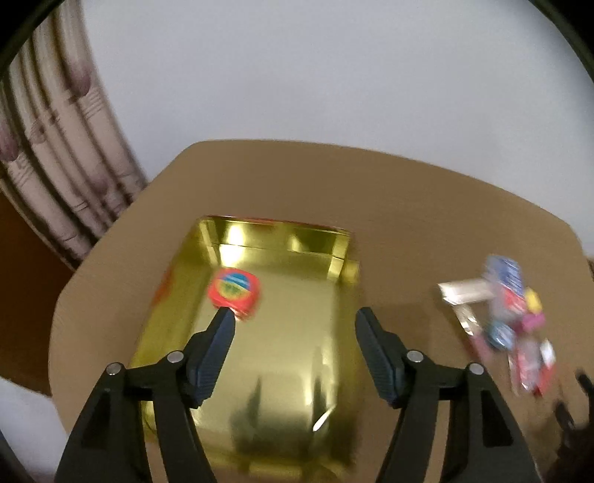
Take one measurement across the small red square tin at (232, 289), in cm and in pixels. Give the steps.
Actual span ~ 5.3 cm
Endpoints: (211, 279), (258, 303)
Span in the image = sqrt((258 - 211)**2 + (303 - 279)**2) = 53 px
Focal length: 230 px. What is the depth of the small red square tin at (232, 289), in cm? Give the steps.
Depth = focal length * actual span / span in the image = 230 * 5.3 / 53 = 23.0 cm
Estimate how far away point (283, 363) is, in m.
0.196
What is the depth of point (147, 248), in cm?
27.8
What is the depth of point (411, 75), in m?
0.303
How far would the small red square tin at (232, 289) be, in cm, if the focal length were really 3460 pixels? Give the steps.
Depth = focal length * actual span / span in the image = 3460 * 5.3 / 53 = 346.0 cm
